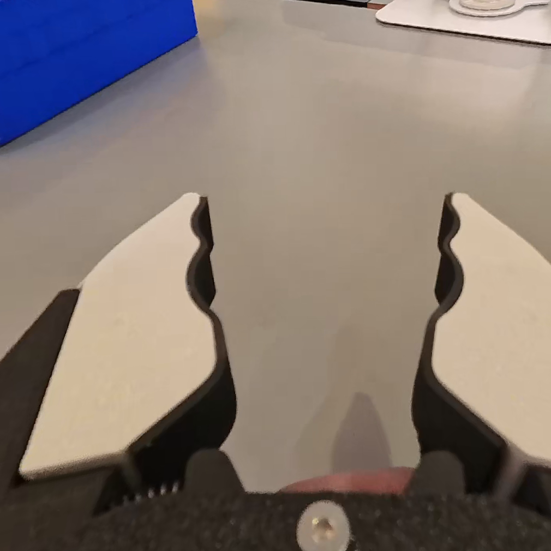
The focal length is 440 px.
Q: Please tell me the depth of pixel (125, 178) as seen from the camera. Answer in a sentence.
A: Seen from the camera, pixel (125, 178) lies at a depth of 33.7 cm.
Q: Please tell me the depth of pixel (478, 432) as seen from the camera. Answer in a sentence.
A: Seen from the camera, pixel (478, 432) lies at a depth of 6.4 cm.
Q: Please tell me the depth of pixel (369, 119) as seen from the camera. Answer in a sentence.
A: Seen from the camera, pixel (369, 119) lies at a depth of 34.0 cm.
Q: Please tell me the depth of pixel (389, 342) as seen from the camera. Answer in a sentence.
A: Seen from the camera, pixel (389, 342) lies at a depth of 20.8 cm.
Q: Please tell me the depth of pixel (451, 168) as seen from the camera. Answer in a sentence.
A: Seen from the camera, pixel (451, 168) lies at a depth of 28.3 cm.
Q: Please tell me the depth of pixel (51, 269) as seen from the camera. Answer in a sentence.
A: Seen from the camera, pixel (51, 269) lies at a depth of 28.4 cm.
